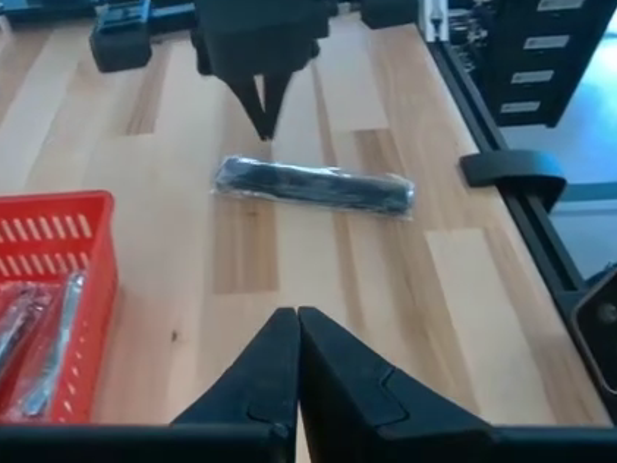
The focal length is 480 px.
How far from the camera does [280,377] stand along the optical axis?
0.07 meters

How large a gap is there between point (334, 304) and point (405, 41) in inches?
11.43

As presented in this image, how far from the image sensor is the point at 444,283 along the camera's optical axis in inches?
10.52

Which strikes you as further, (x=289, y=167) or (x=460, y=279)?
(x=289, y=167)

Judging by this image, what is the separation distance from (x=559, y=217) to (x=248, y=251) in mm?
1430

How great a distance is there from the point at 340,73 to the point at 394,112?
0.222 ft

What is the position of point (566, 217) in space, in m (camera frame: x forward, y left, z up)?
(1.483, -0.757, 0.040)

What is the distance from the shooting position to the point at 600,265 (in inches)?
53.56

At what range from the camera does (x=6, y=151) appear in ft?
1.13

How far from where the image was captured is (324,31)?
0.22 meters

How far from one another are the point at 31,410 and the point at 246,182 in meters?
0.18

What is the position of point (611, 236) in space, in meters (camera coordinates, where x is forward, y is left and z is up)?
(1.431, -0.854, -0.016)

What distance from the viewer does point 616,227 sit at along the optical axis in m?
1.46

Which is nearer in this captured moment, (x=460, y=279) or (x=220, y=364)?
(x=220, y=364)

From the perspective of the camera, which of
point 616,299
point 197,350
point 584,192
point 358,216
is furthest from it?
point 584,192

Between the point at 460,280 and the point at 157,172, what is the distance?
0.689 feet

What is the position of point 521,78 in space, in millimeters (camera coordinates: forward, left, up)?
(598, -251, 182)

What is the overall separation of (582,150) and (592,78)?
47.9 centimetres

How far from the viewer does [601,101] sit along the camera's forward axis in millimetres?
1879

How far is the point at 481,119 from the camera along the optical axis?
0.37 meters

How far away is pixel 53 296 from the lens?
25.2 centimetres

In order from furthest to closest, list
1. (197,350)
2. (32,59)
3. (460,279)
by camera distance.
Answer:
(32,59)
(460,279)
(197,350)

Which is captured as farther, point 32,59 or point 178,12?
point 32,59
